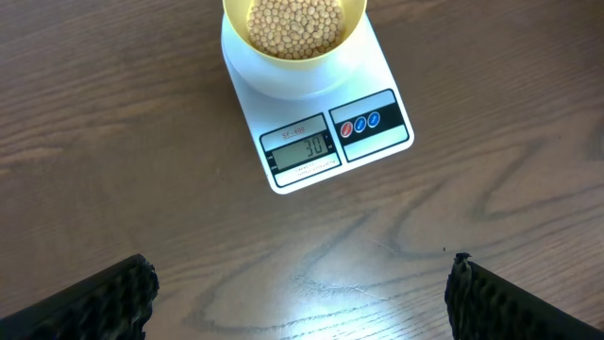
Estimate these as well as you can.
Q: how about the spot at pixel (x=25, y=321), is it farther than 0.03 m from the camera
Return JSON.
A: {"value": true}
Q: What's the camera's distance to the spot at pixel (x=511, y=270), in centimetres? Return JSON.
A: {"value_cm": 30.8}
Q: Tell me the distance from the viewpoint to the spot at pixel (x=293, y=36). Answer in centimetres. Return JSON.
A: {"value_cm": 28.1}
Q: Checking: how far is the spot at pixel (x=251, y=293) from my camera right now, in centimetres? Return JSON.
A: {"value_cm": 30.8}
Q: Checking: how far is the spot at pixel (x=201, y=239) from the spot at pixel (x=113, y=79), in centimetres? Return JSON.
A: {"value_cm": 20.0}
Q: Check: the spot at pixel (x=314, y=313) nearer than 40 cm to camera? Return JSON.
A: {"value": true}
